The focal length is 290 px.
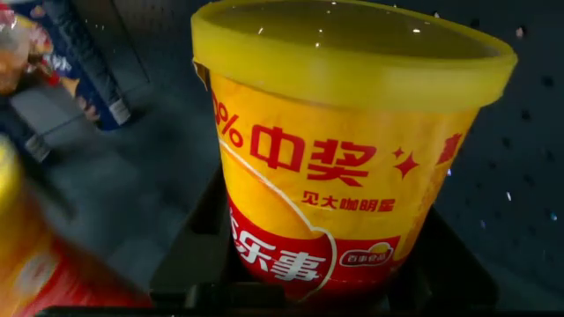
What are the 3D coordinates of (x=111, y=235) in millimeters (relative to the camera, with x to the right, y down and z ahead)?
(-194, 87, 331)

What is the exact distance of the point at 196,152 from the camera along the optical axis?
1.379ft

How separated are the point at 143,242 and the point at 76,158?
0.675 ft

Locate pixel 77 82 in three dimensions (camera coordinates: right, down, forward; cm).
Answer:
(-27.9, -10.6, 39.4)

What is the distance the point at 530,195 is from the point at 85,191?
1.563 feet

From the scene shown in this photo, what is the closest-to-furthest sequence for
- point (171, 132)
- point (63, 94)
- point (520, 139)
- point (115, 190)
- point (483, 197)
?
1. point (520, 139)
2. point (483, 197)
3. point (115, 190)
4. point (171, 132)
5. point (63, 94)

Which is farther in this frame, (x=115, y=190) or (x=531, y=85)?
(x=115, y=190)

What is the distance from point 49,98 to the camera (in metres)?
0.56

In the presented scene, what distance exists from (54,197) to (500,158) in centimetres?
49.4

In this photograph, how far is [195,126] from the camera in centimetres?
46.5

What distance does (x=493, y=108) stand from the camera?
205 mm

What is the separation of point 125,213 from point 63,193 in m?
0.11

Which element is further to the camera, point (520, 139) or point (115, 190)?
point (115, 190)

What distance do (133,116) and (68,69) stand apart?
0.400 ft

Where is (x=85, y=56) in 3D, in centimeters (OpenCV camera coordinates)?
(-25.8, -13.5, 38.0)

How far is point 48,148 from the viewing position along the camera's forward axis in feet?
1.38

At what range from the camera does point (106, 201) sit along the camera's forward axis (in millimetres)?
366

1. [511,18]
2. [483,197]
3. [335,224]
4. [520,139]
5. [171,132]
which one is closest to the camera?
[335,224]

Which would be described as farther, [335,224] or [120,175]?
[120,175]

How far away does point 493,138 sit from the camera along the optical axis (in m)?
0.22

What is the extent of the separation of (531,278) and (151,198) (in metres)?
0.41

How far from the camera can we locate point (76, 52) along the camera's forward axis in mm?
370

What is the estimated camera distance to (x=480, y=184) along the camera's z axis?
24.9 cm
